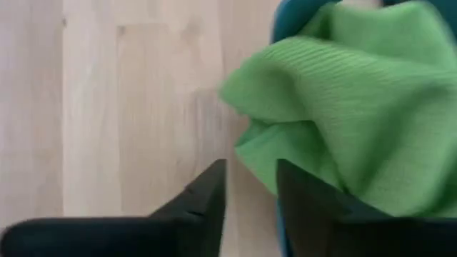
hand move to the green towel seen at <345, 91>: Right by 5.2 centimetres, up by 3.1 centimetres, forward by 2.8 centimetres.
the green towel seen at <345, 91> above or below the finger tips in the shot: Above.
